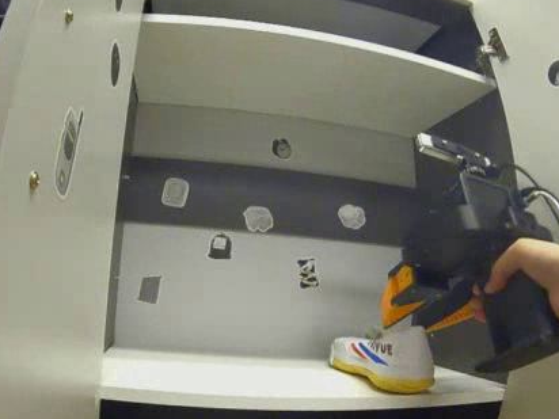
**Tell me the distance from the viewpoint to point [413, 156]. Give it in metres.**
0.721 metres

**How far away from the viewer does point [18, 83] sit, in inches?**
4.9 inches

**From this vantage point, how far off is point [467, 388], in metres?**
0.426 metres

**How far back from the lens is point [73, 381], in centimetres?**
21.5 centimetres

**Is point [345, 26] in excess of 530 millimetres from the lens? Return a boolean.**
true

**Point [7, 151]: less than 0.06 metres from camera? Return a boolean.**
false

